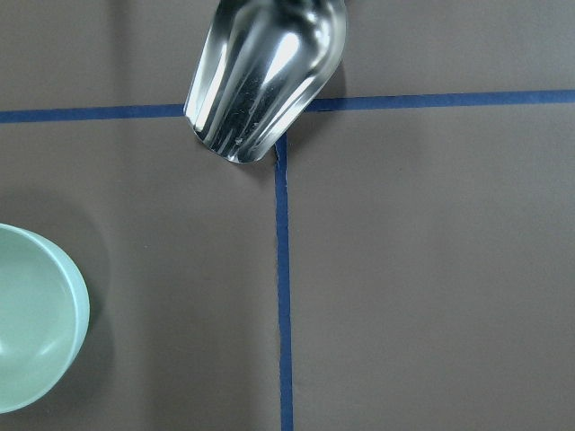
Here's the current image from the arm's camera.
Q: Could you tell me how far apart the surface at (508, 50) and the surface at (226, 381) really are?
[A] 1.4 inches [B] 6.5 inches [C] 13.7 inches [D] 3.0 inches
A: C
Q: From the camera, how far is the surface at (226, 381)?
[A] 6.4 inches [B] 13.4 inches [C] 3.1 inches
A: B
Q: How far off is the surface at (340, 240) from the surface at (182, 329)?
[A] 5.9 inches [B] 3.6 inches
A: A
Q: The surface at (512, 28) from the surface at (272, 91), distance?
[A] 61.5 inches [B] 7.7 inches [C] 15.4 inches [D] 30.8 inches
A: B
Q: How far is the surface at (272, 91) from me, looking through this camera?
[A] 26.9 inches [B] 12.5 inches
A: B
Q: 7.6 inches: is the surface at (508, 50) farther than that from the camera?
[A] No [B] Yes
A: B
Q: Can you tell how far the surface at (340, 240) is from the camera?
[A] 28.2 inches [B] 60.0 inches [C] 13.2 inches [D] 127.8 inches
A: C
